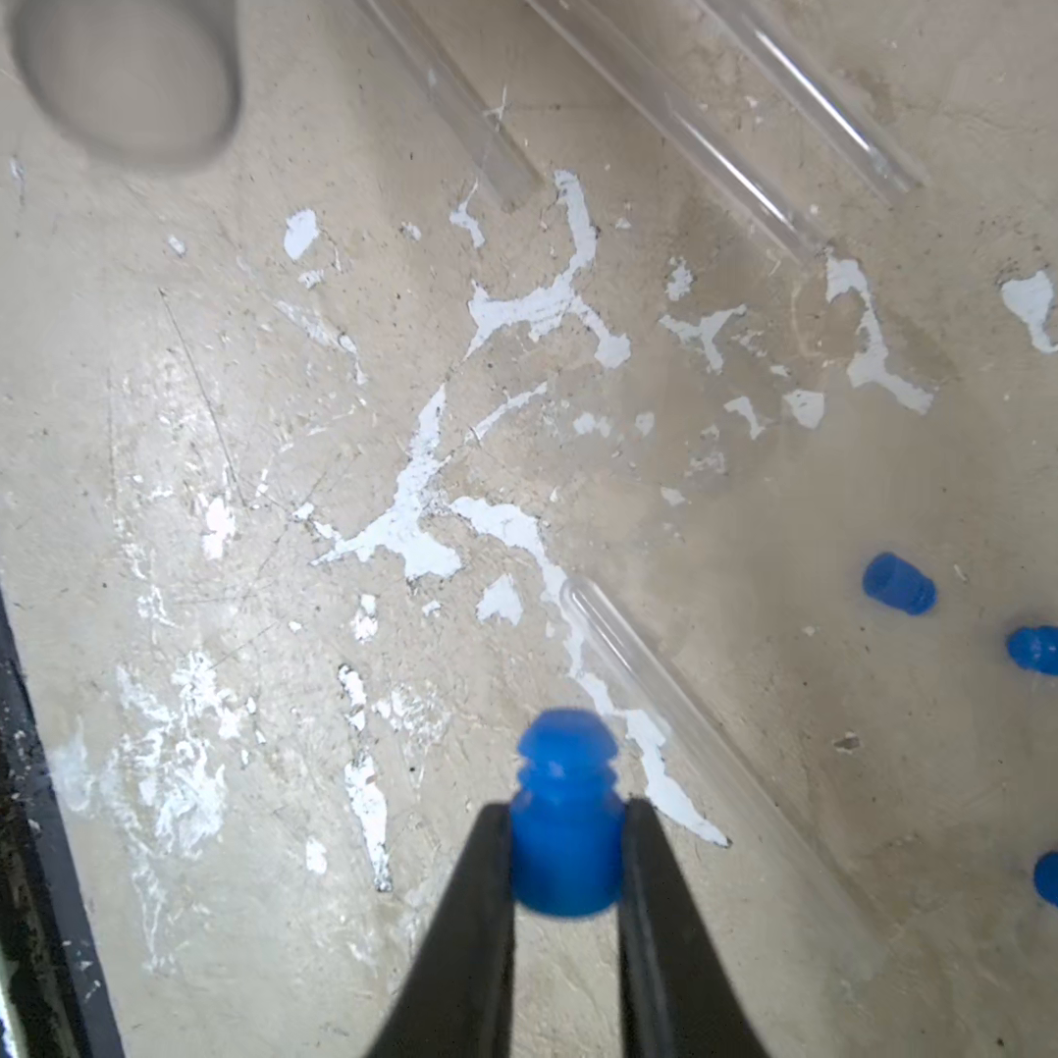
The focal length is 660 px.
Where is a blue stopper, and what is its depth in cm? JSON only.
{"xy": [565, 810], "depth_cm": 8.4}
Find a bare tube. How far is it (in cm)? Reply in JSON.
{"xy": [592, 33], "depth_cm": 25.2}
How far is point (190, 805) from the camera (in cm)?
21.4
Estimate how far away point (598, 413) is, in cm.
23.7
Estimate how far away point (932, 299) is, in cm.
25.0
